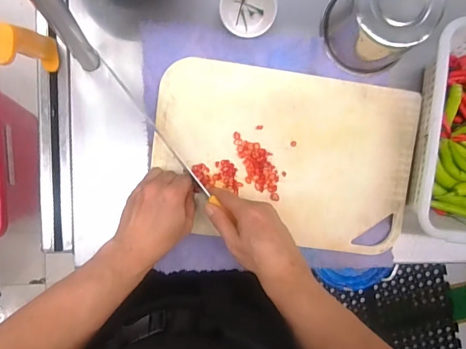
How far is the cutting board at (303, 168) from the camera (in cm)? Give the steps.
Edge pixels: (156, 123), (412, 164)
Real size: about 35.0 cm
Size in pixels = sqrt((412 - 156)^2 + (164 - 123)^2) = 259 px
Focal length: about 390 px
Distance from the camera = focal length * real size / size in pixels = 390 * 35.0 / 259 = 52.7 cm
